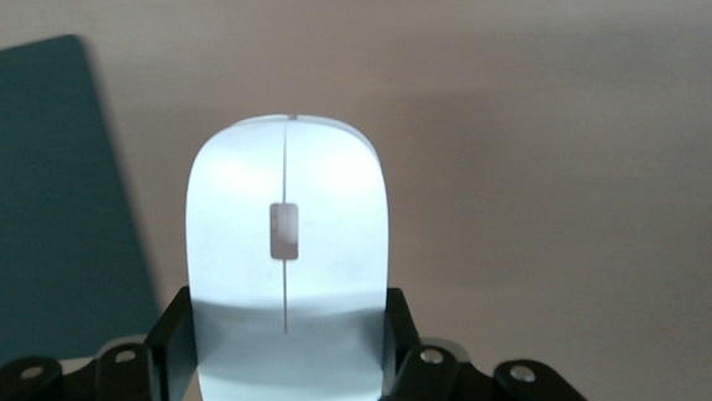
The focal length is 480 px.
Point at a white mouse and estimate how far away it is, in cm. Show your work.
Pixel: (287, 225)
Endpoints: (189, 275), (386, 275)
Span in the image = 386 - 189 = 197 px
Real span ~ 5.3 cm
Distance from the camera = focal length * real span / span in the image = 480 * 5.3 / 197 = 12.9 cm
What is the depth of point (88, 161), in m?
0.289
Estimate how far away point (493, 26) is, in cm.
25.3
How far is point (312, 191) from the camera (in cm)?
12.4
